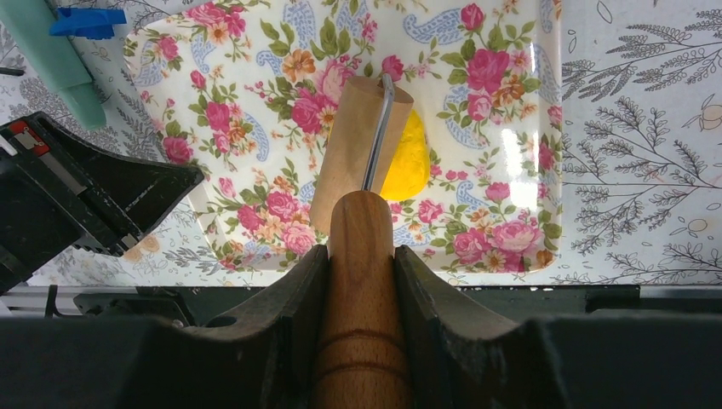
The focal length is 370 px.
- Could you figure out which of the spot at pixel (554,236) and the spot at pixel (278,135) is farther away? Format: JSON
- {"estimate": "spot at pixel (278,135)"}
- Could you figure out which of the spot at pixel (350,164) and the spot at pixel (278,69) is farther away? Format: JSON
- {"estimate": "spot at pixel (278,69)"}
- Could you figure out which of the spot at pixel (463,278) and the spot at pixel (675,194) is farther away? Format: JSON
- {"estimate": "spot at pixel (463,278)"}
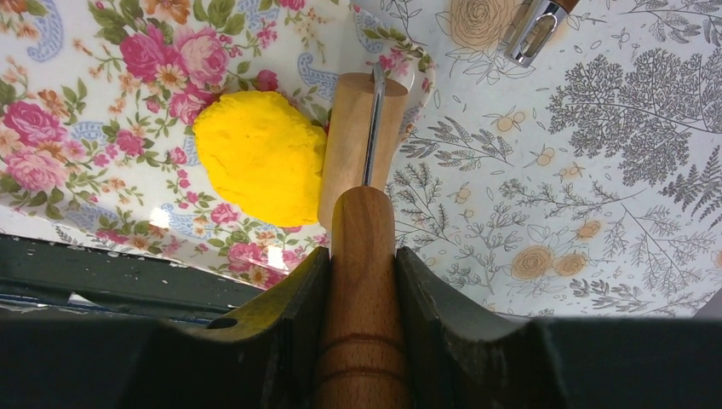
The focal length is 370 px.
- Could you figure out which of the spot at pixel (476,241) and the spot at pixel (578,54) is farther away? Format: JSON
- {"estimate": "spot at pixel (476,241)"}
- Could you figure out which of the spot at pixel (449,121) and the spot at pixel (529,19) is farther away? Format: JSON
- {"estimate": "spot at pixel (449,121)"}
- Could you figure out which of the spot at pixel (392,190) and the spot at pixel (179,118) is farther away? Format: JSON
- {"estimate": "spot at pixel (392,190)"}
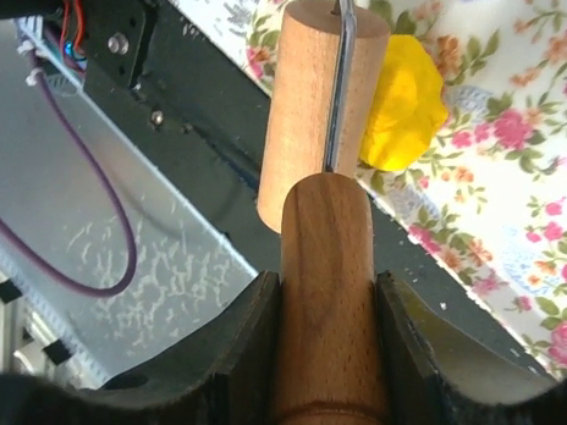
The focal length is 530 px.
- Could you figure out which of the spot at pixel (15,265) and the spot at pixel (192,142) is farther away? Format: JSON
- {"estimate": "spot at pixel (15,265)"}
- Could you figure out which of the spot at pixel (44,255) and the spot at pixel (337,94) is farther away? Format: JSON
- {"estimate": "spot at pixel (44,255)"}
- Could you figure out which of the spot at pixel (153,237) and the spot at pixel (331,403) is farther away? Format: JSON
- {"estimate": "spot at pixel (153,237)"}
